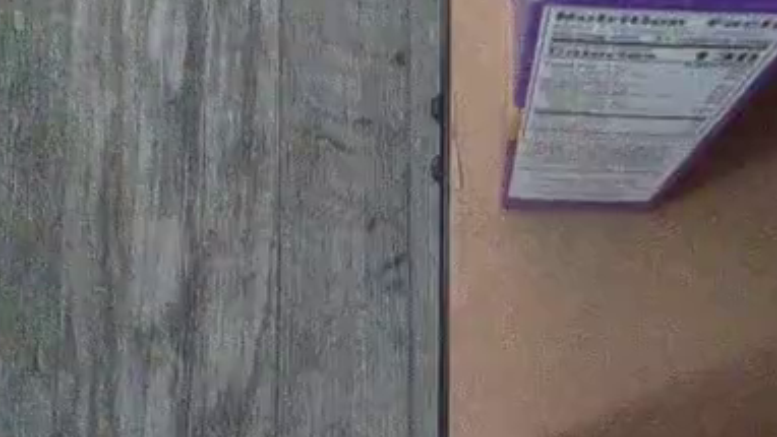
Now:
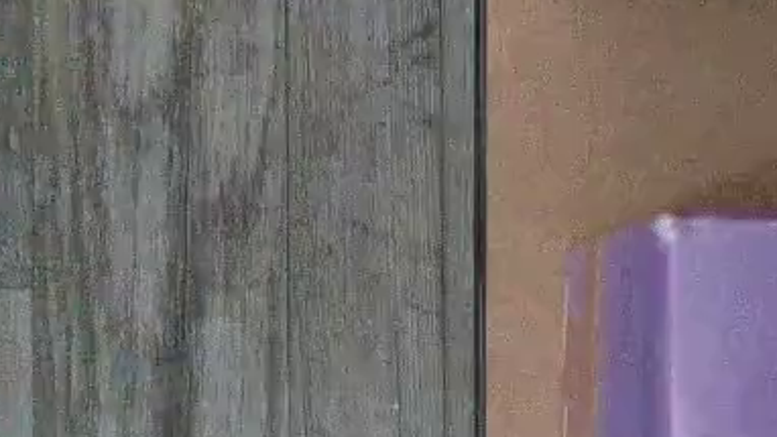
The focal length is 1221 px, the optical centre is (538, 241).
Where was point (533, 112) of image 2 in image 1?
[488, 343]
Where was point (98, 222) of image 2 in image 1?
[111, 430]
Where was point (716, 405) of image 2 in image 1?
out of view
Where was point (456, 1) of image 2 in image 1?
[423, 237]
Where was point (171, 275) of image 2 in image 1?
out of view
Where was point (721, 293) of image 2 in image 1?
out of view
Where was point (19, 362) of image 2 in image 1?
out of view
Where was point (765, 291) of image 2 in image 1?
out of view
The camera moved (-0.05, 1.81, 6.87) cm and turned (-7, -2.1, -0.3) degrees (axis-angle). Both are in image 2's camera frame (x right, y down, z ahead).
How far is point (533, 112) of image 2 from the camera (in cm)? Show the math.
In image 1: (488, 343)
Lens distortion: small
Without the rotation = (488, 343) rotated by (7, 2.1, 0.3) degrees = (533, 193)
Disparity in y = 193 - 112 = 81 px
Pixels from centre = 193 - 241 = -48 px
Depth = (focal length * move down - pixels from centre * move ahead) / disparity = (1221 * 1.81 - (-48) * 6.87) / 81 = (2210.01 - (-329.76)) / 81 = 2539.77 / 81 = 31.4 cm
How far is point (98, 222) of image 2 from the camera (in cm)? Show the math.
In image 1: (111, 430)
Lens distortion: small
Without the rotation = (111, 430) rotated by (7, 2.1, 0.3) degrees = (164, 276)
Disparity in x = 164 - 98 = 66 px
Pixels from centre = 164 - 538 = -374 px
Depth = (focal length * move right - pixels from centre * move ahead) / disparity = (1221 * (-0.05) - (-374) * 6.87) / 66 = (-61.05 - (-2569.38)) / 66 = 2508.33 / 66 = 38.0 cm
